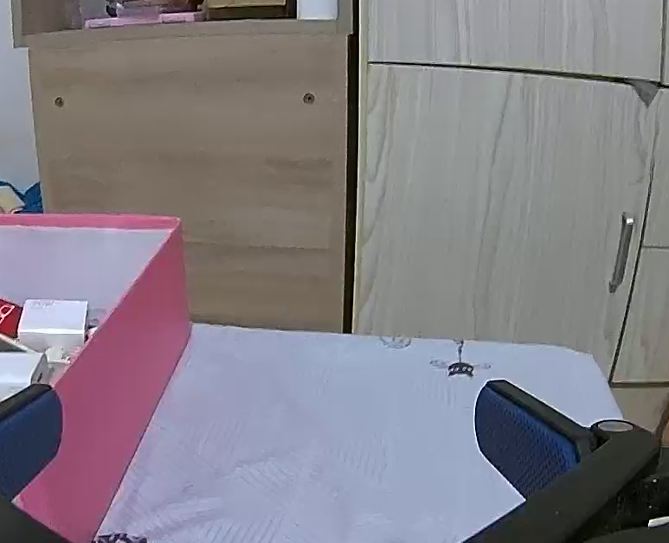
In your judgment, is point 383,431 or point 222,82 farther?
point 222,82

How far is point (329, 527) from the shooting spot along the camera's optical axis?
354 mm

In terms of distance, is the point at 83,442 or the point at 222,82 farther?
the point at 222,82

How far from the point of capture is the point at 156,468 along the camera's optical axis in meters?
0.39

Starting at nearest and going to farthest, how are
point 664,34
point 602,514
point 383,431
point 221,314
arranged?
point 602,514
point 383,431
point 664,34
point 221,314

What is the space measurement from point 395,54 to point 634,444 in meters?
0.72

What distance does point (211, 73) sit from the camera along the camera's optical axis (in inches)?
31.35

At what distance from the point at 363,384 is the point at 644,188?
20.61 inches

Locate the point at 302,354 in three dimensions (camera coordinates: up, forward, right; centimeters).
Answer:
(-7.0, 54.0, -2.6)

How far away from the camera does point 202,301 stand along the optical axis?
921 mm

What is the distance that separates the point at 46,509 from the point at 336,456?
19.9cm

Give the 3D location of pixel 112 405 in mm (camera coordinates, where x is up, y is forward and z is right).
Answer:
(-82, 361, -130)

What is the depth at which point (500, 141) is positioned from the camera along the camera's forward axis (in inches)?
30.53

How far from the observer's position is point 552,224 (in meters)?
0.81

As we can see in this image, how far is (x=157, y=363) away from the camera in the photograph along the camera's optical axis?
45.5 cm

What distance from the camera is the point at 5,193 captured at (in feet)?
3.91

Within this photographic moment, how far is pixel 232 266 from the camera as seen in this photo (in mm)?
896

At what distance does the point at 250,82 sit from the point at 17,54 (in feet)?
2.34

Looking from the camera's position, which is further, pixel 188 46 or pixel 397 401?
pixel 188 46

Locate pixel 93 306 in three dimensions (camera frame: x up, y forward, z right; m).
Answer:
(-0.033, 0.550, -0.217)

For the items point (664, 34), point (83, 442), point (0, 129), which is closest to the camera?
point (83, 442)

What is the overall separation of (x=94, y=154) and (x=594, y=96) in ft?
2.23

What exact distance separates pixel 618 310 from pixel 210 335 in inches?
23.20
